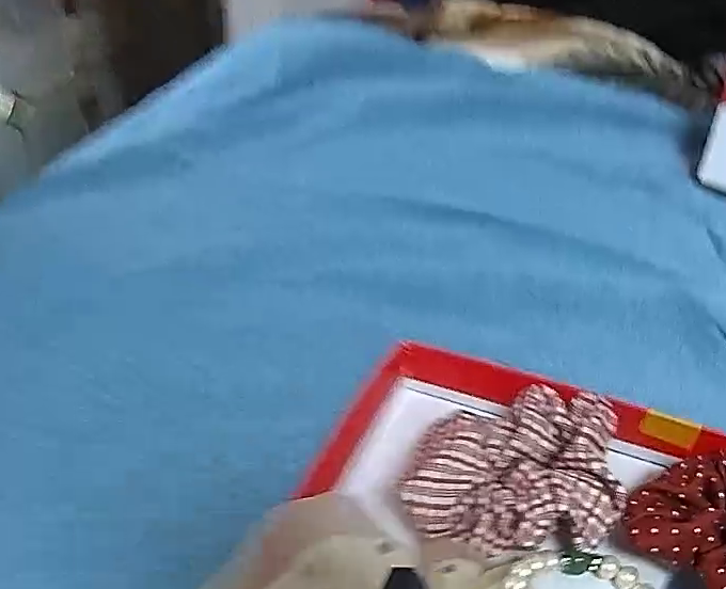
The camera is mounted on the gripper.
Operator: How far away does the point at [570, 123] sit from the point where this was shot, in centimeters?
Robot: Around 50.0 centimeters.
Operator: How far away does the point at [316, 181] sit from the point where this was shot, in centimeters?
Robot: Around 46.0 centimeters.
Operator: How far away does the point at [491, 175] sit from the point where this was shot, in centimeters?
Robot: Around 45.0 centimeters.
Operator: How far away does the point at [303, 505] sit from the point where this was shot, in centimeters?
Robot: Around 19.6 centimeters.
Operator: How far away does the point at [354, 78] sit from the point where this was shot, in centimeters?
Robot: Around 56.5 centimeters.
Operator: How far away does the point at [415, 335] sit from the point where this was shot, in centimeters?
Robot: Around 33.2 centimeters.
